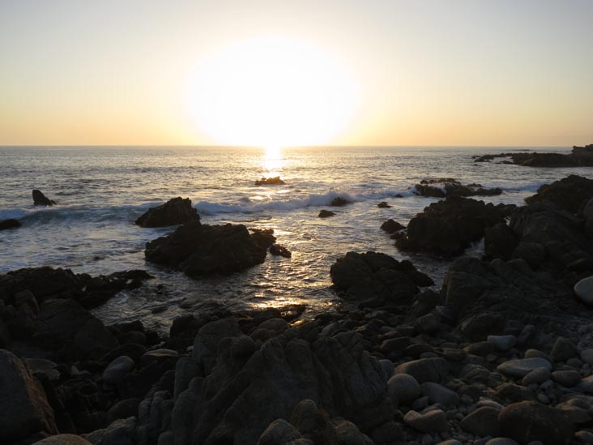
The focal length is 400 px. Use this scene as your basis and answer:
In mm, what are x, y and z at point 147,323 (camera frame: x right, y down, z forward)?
(-4441, 3025, 11977)

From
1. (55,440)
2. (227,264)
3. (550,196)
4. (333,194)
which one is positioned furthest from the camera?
(333,194)

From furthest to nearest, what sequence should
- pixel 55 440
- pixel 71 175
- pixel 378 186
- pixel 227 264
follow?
pixel 71 175 > pixel 378 186 > pixel 227 264 > pixel 55 440

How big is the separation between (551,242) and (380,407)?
11.5 m

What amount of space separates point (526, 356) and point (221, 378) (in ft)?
18.6

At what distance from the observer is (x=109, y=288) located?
47.4 ft

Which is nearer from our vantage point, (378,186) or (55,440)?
(55,440)

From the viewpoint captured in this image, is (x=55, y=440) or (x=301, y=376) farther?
(x=301, y=376)

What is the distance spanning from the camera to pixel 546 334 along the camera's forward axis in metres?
8.51

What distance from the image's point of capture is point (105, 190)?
1710 inches

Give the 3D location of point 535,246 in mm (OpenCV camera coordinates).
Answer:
(8299, 843, 13898)

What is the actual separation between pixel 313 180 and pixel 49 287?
49.0 meters

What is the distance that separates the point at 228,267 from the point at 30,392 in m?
11.4

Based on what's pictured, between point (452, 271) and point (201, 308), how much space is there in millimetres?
7854

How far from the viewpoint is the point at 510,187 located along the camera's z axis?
155 feet

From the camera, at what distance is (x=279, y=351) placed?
5.70 m

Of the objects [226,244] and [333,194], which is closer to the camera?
[226,244]

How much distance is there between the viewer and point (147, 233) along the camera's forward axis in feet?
79.6

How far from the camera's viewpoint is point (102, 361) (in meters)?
9.32

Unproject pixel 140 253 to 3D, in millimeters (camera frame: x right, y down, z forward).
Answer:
(-7780, 1536, 20000)

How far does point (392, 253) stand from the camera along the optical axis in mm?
19516

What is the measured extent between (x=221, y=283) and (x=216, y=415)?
10.7 m

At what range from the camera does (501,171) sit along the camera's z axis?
229 feet
